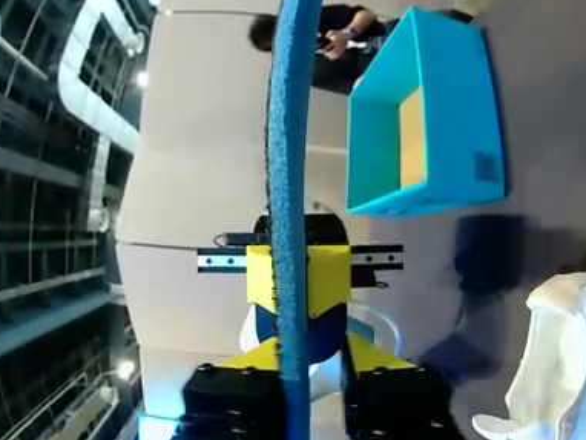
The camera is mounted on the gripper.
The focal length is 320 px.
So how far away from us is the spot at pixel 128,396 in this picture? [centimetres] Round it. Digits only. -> 567
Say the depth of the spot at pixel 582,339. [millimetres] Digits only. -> 176
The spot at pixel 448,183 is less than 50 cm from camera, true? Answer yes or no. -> Yes.
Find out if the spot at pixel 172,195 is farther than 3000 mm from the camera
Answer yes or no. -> No.
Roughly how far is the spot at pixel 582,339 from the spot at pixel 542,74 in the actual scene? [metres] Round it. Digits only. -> 0.33
